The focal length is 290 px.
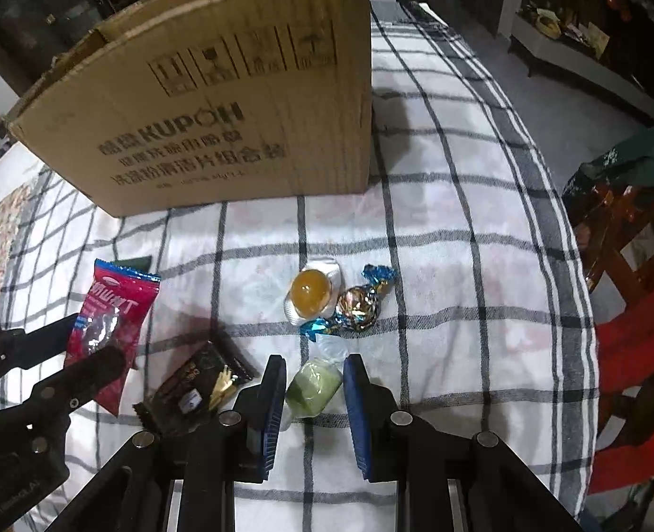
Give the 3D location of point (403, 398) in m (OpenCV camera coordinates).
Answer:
(0.045, 0.075, 0.152)

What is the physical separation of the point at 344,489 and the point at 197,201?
22.5 cm

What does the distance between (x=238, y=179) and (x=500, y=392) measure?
0.718 feet

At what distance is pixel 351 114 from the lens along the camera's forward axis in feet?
0.430

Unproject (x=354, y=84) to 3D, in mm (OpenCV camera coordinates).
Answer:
(13, -82, 113)

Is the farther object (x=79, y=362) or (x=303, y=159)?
(x=303, y=159)

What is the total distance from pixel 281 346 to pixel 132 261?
148mm

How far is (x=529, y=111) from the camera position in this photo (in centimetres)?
22.3

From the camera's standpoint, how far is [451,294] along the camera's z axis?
172 millimetres

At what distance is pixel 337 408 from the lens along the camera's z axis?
15.5 cm

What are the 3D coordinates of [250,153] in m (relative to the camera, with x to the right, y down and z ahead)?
(-0.044, -0.066, 0.159)

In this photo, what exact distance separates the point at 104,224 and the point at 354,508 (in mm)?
317

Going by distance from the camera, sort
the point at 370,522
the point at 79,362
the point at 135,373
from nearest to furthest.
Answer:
the point at 79,362 → the point at 370,522 → the point at 135,373

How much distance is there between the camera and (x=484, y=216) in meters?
0.190

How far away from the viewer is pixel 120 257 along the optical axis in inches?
8.24

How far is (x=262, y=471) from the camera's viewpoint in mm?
61

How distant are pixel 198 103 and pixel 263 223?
0.102 meters

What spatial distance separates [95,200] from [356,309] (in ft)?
0.758

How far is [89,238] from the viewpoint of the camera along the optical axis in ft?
0.735

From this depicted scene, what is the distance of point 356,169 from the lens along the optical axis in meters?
0.175

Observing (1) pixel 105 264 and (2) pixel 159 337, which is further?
(2) pixel 159 337

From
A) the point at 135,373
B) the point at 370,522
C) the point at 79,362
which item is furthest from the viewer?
the point at 135,373

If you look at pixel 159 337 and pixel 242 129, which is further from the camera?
pixel 159 337
